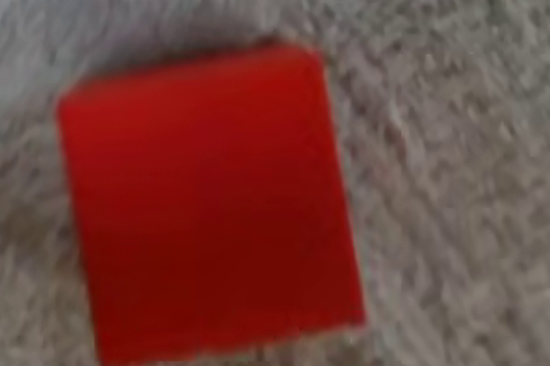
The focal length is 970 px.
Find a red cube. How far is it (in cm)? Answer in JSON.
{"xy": [205, 179], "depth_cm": 14.2}
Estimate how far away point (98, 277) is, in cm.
14.2
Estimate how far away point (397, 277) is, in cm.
18.5
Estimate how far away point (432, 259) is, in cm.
18.6
